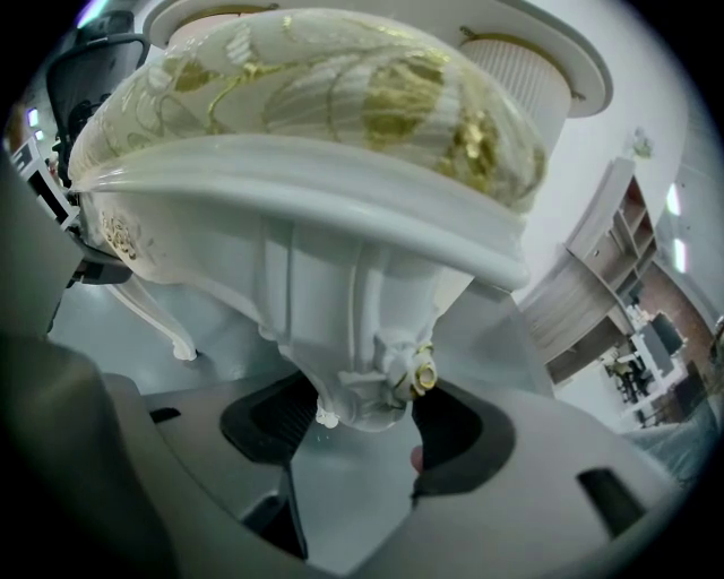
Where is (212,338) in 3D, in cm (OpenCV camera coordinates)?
(-36.6, 12.6, 32.7)

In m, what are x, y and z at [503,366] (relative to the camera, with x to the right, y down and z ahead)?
(0.492, 0.279, 0.464)

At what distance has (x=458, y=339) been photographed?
0.483 metres

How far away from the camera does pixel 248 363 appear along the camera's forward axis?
32.4 centimetres

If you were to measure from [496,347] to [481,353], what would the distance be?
9.6cm

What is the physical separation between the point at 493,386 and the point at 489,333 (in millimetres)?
201

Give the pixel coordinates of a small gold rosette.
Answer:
[423, 379]

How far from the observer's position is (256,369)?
1.057 ft

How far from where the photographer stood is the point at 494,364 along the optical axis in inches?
18.16

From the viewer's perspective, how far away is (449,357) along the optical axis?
436 millimetres

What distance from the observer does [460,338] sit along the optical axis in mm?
488

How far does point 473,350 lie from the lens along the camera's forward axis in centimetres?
47.6

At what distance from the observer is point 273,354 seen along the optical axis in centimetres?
35.1
